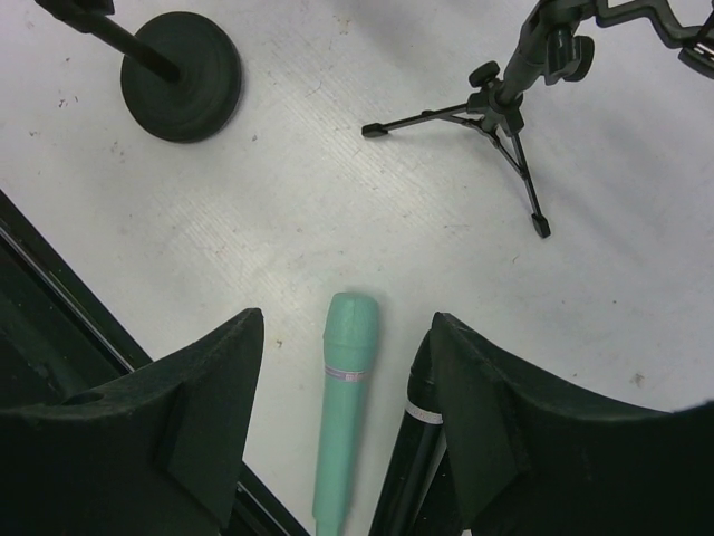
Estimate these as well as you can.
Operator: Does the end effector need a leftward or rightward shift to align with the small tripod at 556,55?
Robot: right
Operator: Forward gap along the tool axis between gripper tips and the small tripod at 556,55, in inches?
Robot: 4.2
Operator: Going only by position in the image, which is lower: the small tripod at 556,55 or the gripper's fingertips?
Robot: the gripper's fingertips
